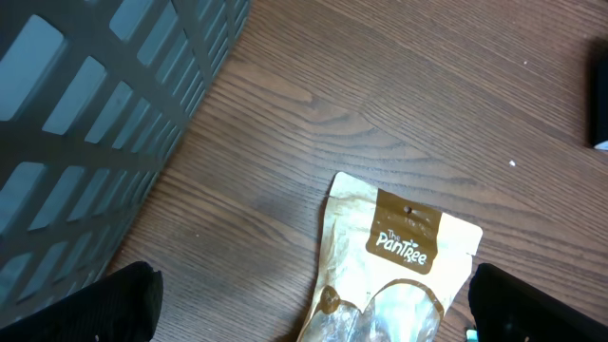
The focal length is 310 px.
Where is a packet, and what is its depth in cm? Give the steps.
Pixel: (400, 247)
Edges: (320, 256), (453, 297)
Span in pixels = sqrt((453 - 320)^2 + (297 - 256)^2) = 139 px
Physical span ≈ 13.3 cm
Depth = focal length * physical span / span in pixels = 310 * 13.3 / 139 = 29.7 cm
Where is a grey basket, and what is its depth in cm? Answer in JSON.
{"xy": [110, 62], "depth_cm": 11.2}
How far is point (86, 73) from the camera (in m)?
0.103
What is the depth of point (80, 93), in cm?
10.6
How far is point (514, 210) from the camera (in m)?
0.316
